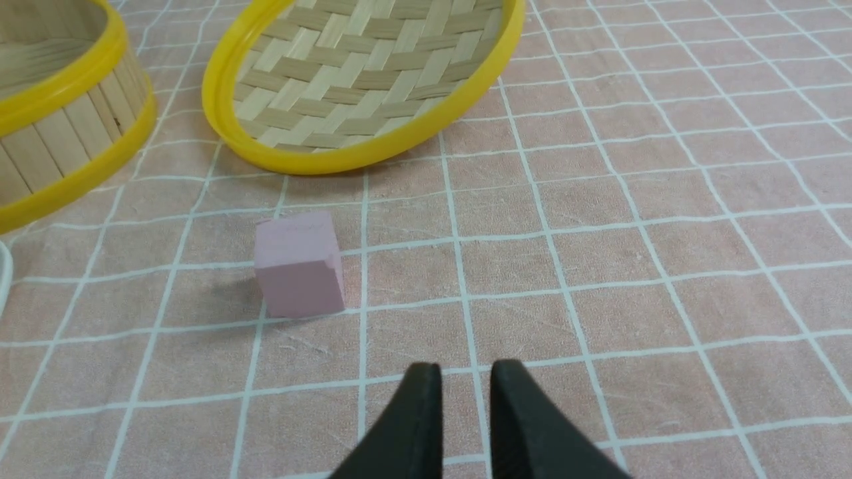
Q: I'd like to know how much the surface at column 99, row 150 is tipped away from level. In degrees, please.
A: 83
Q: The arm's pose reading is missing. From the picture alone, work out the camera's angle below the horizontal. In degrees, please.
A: 42
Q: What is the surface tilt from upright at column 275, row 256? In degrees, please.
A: 89
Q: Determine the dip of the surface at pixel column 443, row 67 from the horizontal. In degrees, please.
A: 23
